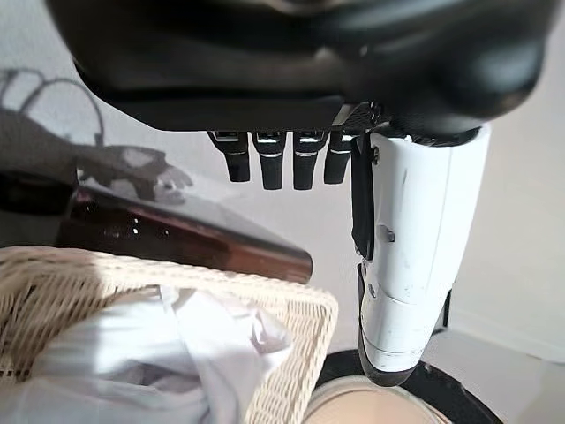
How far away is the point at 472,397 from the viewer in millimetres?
441

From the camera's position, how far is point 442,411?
0.433m

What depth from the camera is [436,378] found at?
0.466 meters

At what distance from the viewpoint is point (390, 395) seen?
17.77 inches

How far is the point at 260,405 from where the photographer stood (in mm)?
361

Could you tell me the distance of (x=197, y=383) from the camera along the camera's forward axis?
0.210 meters

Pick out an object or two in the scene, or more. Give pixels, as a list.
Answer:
- dark stand (177, 235)

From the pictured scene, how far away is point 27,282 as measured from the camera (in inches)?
7.81

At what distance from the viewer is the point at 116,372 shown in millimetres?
197
